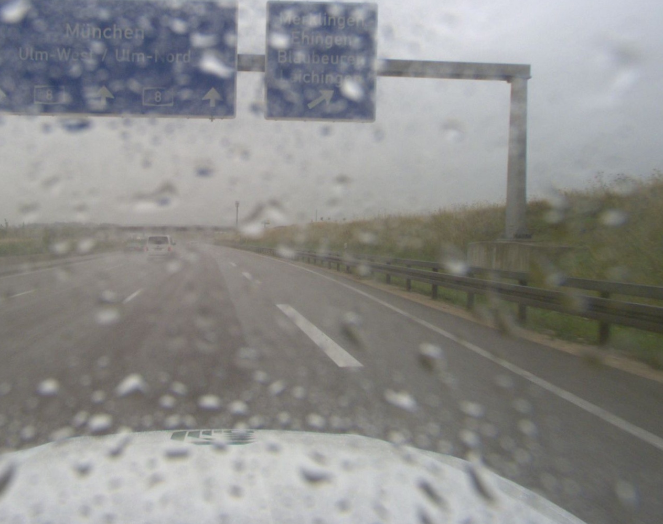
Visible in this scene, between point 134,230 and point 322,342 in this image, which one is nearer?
point 322,342

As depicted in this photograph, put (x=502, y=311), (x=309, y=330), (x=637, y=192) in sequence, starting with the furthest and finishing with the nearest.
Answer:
(x=637, y=192) → (x=502, y=311) → (x=309, y=330)

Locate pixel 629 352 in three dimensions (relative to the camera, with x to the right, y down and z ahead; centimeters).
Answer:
(383, 118, 819)

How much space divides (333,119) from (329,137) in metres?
0.63

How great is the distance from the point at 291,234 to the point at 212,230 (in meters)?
2.80

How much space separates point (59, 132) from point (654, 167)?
18782 mm

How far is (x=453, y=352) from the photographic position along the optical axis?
713 cm

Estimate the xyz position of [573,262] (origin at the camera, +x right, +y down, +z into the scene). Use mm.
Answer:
(6373, -30, 16287)

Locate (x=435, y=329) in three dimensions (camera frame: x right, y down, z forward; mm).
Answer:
(1516, 1053, 8859)

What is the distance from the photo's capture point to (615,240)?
14962 mm

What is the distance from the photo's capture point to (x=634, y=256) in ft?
47.4

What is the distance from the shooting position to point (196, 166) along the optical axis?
56.0 feet

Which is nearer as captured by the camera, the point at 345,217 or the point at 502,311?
the point at 502,311

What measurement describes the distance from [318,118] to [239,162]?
3.07 meters

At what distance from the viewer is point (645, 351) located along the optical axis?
7.93 meters

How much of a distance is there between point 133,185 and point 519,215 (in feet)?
44.3

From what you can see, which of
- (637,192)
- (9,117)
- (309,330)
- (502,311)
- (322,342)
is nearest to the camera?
(322,342)

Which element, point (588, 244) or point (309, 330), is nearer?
point (309, 330)

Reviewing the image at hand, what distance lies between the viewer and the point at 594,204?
20.4 m

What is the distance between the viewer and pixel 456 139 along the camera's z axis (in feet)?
54.1

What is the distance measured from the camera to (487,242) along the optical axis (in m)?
20.7

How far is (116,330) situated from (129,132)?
1053 centimetres

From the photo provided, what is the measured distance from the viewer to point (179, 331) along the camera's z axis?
797 cm
